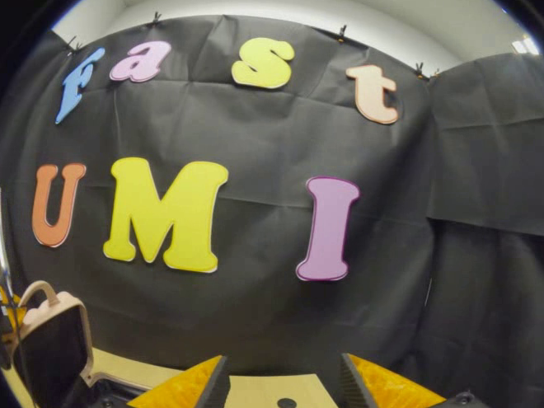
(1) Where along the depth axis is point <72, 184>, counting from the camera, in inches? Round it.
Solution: about 24in
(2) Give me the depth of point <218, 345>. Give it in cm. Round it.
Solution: about 67cm
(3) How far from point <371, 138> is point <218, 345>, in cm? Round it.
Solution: about 86cm
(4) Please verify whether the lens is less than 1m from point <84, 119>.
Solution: yep
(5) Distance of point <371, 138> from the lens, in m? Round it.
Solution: about 0.81m
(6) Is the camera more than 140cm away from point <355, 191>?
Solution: nope
